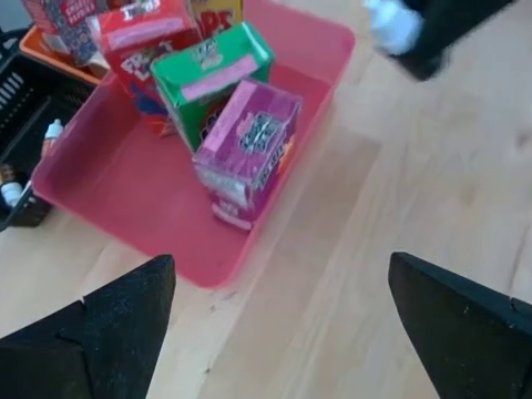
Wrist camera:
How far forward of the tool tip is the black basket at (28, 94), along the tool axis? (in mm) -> Looks like 290mm.
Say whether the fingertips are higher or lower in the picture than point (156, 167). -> The fingertips are lower in the picture.
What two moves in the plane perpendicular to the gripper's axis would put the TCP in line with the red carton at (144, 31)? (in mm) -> To center the red carton at (144, 31) on the tool axis, the gripper moves 83mm to the left and 83mm up.
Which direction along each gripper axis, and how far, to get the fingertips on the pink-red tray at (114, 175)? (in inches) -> Move 5.6in to the left, 1.6in down and 9.8in forward.
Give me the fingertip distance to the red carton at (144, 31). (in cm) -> I estimate 21.5cm.
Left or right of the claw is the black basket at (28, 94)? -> Left, no doubt.
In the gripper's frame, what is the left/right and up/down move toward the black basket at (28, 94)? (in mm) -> The sideways and vertical offset from the gripper's axis to the black basket at (28, 94) is 239mm to the left and 35mm up.
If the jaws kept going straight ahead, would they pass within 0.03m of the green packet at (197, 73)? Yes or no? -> No.
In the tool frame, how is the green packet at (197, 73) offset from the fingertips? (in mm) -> In the end effector's own frame, reaching the green packet at (197, 73) takes a move of 43mm to the left, 55mm up and 158mm forward.
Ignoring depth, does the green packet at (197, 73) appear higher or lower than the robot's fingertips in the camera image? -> The green packet at (197, 73) is higher in the camera image.
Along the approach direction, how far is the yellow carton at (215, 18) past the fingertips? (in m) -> Around 0.239m to go.
